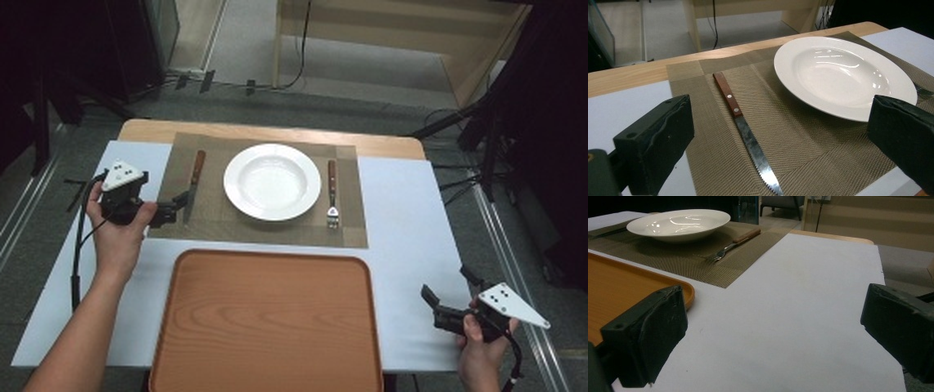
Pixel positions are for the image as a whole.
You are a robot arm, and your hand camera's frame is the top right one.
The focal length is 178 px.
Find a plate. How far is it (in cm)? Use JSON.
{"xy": [843, 75], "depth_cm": 31.9}
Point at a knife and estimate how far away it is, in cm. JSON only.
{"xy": [745, 132], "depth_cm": 22.3}
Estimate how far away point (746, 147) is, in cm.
21.2
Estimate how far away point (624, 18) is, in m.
2.052
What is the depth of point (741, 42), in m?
1.805
